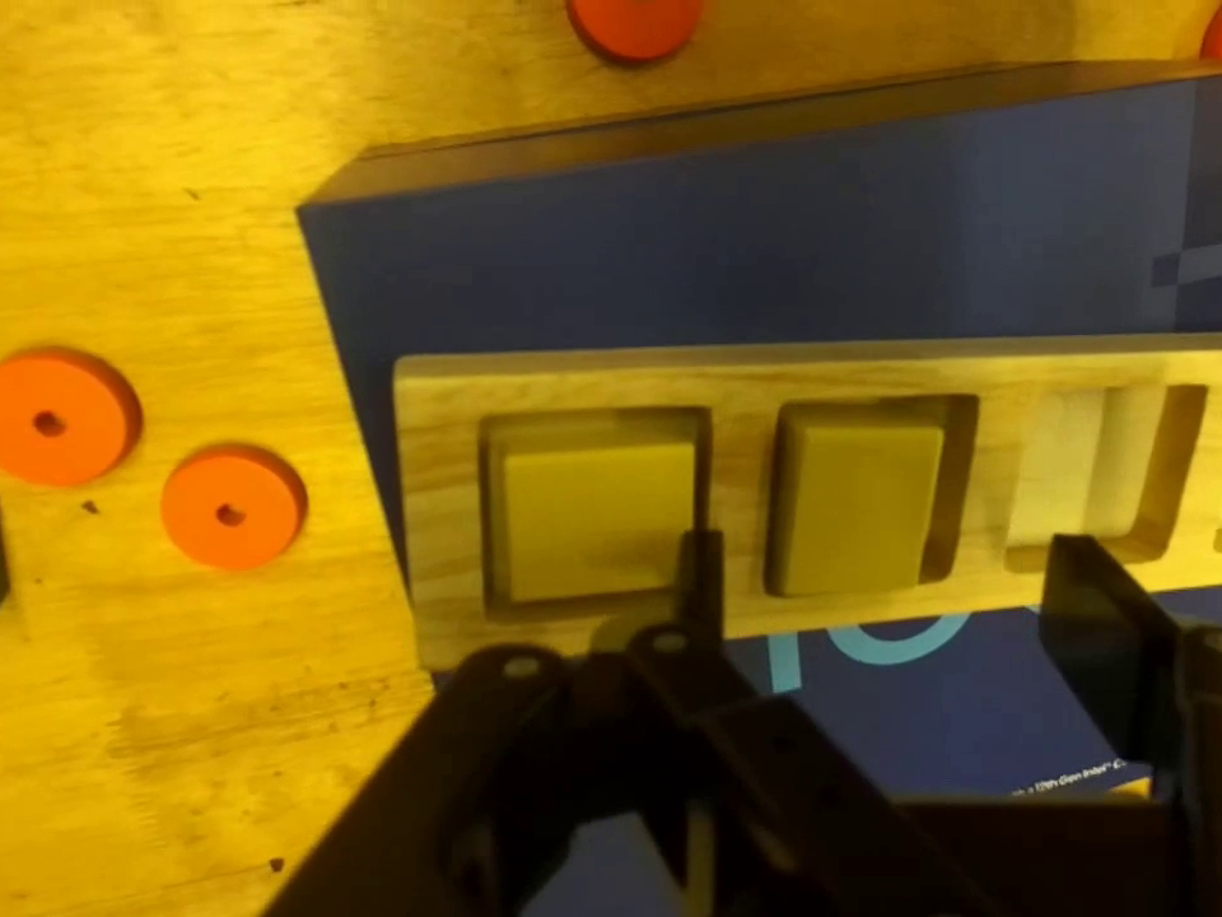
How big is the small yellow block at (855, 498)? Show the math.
Physical size ≈ 3.6 cm
Endpoints: (848, 591), (864, 405)
Apparent size = √((864 - 848)² + (591 - 405)²) = 187 px
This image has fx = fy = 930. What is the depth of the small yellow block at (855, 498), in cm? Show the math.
Distance from the camera = focal length × physical size / apparent size = 930 × 3.6 / 187 = 17.9 cm
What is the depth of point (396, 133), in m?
0.250
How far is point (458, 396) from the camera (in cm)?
14.4
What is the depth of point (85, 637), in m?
0.279
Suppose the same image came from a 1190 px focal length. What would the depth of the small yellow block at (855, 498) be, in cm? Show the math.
Distance from the camera = focal length × physical size / apparent size = 1190 × 3.6 / 187 = 22.9 cm
